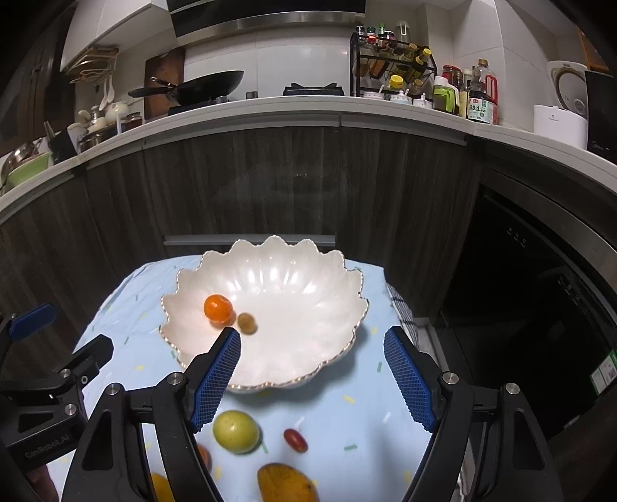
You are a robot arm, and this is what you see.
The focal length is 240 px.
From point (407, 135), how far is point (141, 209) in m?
0.850 metres
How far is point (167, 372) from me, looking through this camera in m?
0.262 metres
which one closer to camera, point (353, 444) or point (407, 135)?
Point (353, 444)
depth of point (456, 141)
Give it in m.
0.493 metres
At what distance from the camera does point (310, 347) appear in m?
0.307 metres
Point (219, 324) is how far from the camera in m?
0.335 metres
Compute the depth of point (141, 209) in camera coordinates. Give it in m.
0.646 metres
